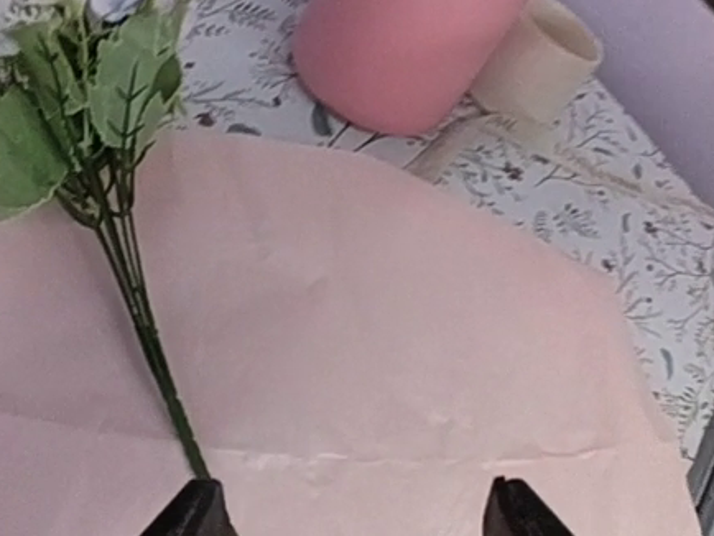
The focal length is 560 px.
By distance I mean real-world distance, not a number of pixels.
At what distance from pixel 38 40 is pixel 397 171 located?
0.224 meters

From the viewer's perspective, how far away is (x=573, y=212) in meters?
0.418

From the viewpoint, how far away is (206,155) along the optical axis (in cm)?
29.6

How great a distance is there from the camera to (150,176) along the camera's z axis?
275 mm

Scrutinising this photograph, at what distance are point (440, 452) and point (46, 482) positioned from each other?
0.594 feet

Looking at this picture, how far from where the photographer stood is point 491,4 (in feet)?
0.903

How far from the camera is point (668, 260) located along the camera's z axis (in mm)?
451

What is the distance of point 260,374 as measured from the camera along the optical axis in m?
0.251

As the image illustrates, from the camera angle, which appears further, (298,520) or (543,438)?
(543,438)

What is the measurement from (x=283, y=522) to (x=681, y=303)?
37.9 centimetres

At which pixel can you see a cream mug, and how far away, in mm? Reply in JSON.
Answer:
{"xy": [538, 66], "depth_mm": 386}

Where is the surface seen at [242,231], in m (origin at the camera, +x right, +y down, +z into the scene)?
(-0.059, -0.019, 0.283)

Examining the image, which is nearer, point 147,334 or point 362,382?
point 147,334

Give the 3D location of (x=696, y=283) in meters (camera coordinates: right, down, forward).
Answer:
(0.314, 0.020, 0.455)

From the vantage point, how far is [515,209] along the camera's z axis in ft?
1.273

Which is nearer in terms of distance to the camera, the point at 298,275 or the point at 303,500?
the point at 303,500

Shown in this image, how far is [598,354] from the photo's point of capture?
0.345 metres

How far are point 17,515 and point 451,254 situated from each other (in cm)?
26.6
